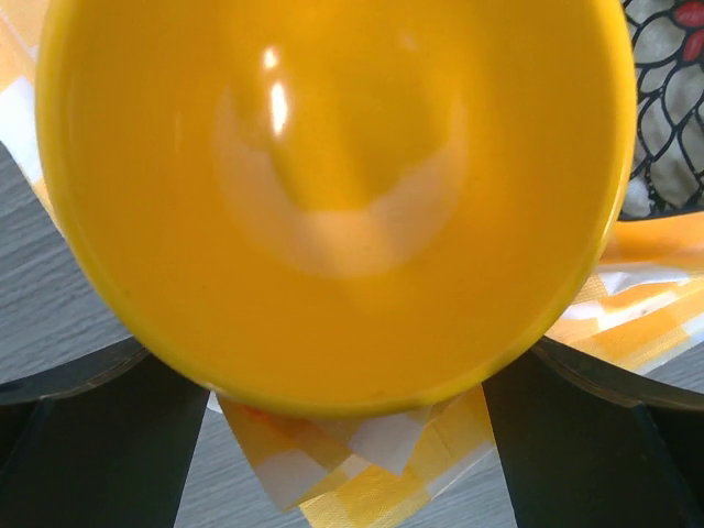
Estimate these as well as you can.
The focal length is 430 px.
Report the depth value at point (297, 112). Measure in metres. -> 0.118 m
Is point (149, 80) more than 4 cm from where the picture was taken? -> yes
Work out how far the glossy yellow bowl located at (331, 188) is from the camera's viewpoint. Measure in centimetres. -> 12.2 cm
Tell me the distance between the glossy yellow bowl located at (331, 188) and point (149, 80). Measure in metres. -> 0.052 m
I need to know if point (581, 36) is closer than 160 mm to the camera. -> yes
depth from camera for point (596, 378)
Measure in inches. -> 3.2 in
